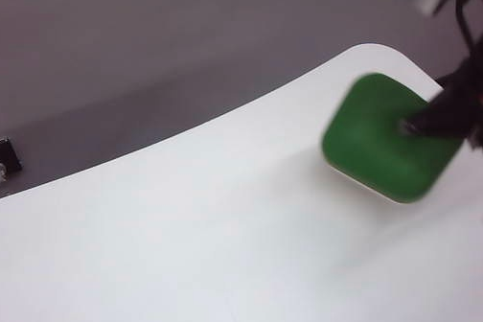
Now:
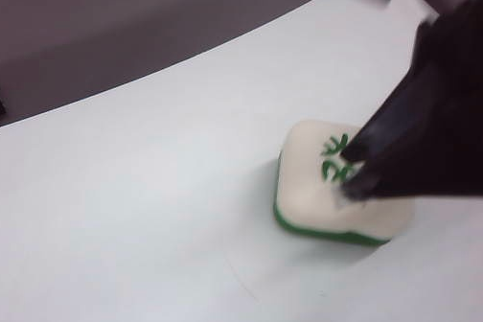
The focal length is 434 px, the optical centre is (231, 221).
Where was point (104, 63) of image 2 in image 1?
[117, 123]
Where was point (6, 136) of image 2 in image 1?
[26, 200]
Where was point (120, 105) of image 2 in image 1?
[133, 170]
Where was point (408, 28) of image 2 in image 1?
hidden
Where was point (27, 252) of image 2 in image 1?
[42, 312]
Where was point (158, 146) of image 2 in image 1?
[168, 207]
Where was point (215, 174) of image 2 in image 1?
[222, 234]
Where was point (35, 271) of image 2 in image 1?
out of view
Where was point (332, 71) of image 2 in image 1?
hidden
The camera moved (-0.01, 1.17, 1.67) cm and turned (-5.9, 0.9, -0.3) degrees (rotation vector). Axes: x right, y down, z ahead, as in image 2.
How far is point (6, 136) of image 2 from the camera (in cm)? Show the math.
Match in image 1: (26, 200)
Lens distortion: small
With the camera's turn undone = (26, 200) rotated by (5.9, -0.9, 0.3) degrees = (16, 153)
Parallax in y = 153 - 136 = 17 px
Pixels from centre = 153 - 221 = -68 px
Depth = (focal length × move down - pixels from centre × move ahead) / parallax = (434 × 1.17 - (-68) × 1.67) / 17 = (507.78 - (-113.56)) / 17 = 621.34 / 17 = 36.5 cm
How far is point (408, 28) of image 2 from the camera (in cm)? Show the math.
Match in image 1: hidden, so can't triangulate
Depth ≈ 48.7 cm
